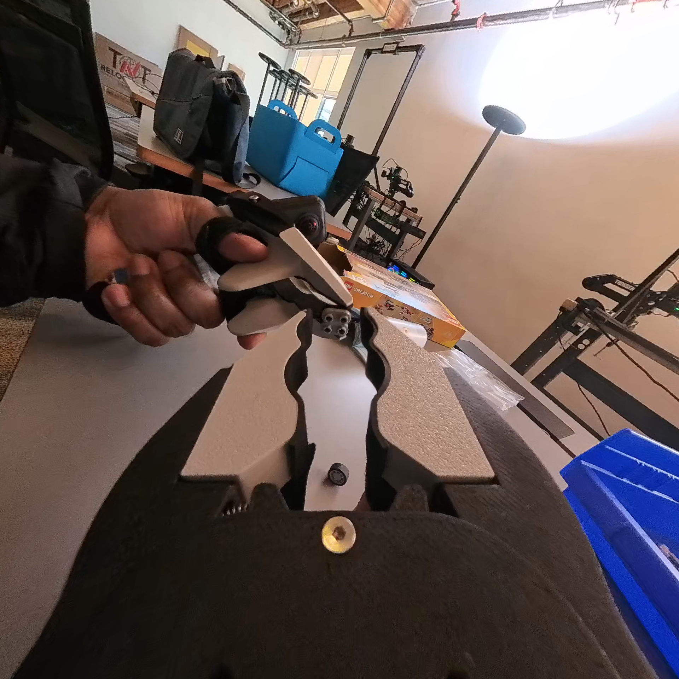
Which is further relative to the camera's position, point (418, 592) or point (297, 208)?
point (297, 208)

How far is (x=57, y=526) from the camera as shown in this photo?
0.125m

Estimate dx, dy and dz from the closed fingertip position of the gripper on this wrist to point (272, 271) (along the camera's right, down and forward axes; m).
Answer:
(-0.038, -0.025, 0.016)

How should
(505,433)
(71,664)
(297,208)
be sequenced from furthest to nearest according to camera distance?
(297,208) → (505,433) → (71,664)

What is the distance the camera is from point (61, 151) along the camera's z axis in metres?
1.059

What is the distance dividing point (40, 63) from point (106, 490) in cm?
149.7

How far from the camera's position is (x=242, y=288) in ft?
0.532

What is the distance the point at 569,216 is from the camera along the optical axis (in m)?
2.293

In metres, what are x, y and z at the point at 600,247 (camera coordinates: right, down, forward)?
(1.952, -0.686, 2.129)

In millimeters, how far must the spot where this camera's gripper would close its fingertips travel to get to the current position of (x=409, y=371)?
68

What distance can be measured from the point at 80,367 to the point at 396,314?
423 millimetres

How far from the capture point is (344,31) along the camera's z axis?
489.2 centimetres

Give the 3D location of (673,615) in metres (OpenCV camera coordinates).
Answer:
(0.237, 0.196, 0.202)

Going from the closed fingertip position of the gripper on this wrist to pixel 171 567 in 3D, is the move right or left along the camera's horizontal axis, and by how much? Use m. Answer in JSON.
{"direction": "left", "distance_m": 0.026}

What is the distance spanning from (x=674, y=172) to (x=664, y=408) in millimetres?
1535

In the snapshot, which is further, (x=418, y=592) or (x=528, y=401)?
(x=528, y=401)

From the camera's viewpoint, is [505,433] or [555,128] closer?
[505,433]

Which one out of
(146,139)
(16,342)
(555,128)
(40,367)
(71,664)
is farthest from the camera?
(555,128)

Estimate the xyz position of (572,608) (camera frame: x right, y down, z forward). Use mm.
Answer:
(37, 43, 46)

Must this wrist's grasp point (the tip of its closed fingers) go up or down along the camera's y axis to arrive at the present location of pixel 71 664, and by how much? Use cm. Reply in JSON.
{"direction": "down", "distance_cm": 5.7}

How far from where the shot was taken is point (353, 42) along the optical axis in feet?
15.284

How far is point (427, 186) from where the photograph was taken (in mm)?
3380

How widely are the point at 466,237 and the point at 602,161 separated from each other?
3.550 feet

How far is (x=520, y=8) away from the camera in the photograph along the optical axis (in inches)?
106.64

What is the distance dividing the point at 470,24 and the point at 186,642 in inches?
177.65

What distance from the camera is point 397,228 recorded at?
299.3cm

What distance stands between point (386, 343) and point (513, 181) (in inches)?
131.31
